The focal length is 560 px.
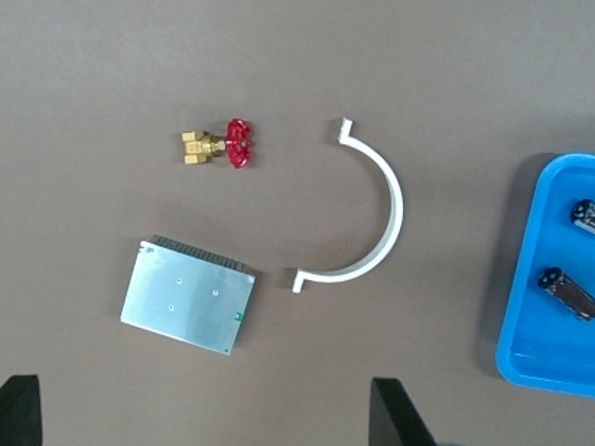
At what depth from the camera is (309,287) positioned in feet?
2.144

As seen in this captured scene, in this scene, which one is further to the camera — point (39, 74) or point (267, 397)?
point (267, 397)

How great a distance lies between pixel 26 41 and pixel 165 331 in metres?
0.356

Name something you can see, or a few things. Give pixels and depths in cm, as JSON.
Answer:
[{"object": "tray", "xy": [524, 335], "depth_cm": 67.4}]

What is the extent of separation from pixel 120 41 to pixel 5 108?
154 millimetres

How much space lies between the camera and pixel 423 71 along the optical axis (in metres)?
0.604

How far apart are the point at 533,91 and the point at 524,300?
23.3cm

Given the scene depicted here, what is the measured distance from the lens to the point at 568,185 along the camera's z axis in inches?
24.99

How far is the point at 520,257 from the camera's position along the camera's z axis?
2.035 ft

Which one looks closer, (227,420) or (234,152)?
(234,152)

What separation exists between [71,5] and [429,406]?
0.616 m

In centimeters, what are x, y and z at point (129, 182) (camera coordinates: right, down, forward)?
(-19.1, -4.6, 61.9)

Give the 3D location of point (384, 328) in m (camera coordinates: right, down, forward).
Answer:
(0.099, 0.121, 0.667)

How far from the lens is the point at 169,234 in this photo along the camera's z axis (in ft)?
2.079

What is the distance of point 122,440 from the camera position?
0.690 metres

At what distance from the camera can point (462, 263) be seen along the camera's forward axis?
2.141 ft

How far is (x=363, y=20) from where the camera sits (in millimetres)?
589

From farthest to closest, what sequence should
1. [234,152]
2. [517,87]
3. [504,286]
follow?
[504,286]
[517,87]
[234,152]
